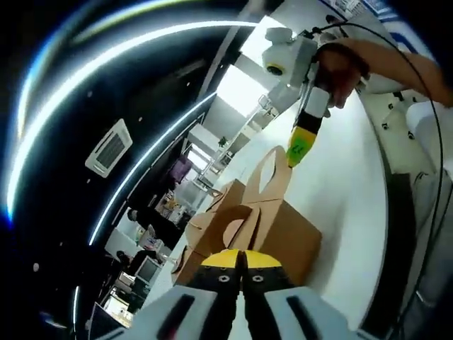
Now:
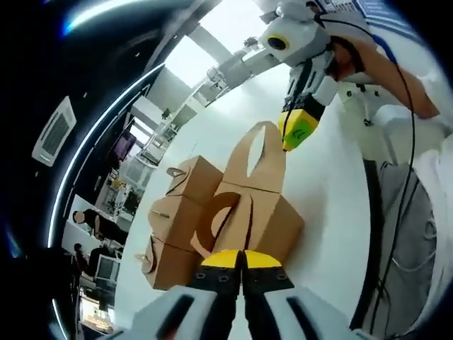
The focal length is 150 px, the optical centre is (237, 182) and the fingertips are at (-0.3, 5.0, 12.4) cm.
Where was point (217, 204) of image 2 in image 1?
[227, 214]
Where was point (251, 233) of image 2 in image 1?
[256, 239]
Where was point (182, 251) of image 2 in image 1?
[202, 257]
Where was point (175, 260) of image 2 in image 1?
[196, 264]
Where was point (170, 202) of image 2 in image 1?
[205, 217]
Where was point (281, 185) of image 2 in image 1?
[282, 195]
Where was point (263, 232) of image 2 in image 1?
[265, 237]
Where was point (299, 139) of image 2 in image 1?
[300, 155]
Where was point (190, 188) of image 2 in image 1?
[222, 206]
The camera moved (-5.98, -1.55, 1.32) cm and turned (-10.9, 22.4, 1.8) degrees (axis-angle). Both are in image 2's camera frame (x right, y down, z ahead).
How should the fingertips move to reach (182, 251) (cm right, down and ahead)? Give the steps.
In image 1: (202, 257)
Lens distortion: too large to triangulate
Estimated depth ≈ 24.8 cm
Right of the camera ≈ -10.5 cm
Down from the camera ≈ 13.2 cm
Offset = (right, down, depth) − fingertips = (-10.5, 13.2, 24.8) − (-0.3, 5.0, 12.4) = (-10.2, 8.2, 12.4) cm
If I closed now, would that point be between the fingertips? no
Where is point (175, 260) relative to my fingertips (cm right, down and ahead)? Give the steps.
In image 1: (196, 264)
Lens distortion: too large to triangulate
Estimated depth ≈ 23.5 cm
Right of the camera ≈ -11.6 cm
Down from the camera ≈ 14.6 cm
Offset = (right, down, depth) − fingertips = (-11.6, 14.6, 23.5) − (-0.3, 5.0, 12.4) = (-11.3, 9.6, 11.1) cm
If I closed now, would that point be between the fingertips? no
